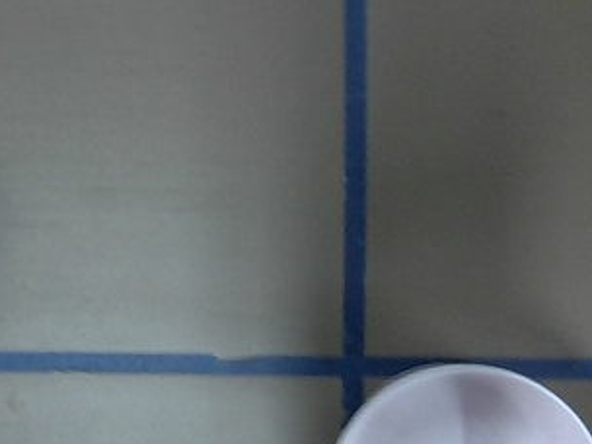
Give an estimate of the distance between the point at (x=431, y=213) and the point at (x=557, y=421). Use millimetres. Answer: about 108 mm
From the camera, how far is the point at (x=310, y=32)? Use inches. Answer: about 16.2 in
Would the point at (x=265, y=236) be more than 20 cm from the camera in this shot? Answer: yes
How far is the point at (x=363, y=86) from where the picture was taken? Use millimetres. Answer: about 416 mm
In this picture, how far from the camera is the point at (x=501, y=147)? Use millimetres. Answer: about 420 mm
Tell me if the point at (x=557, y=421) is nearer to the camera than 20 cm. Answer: no
